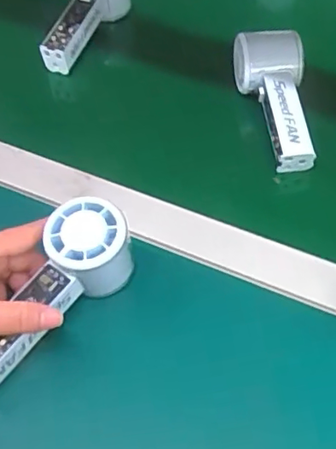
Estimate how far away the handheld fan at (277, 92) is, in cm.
54.4
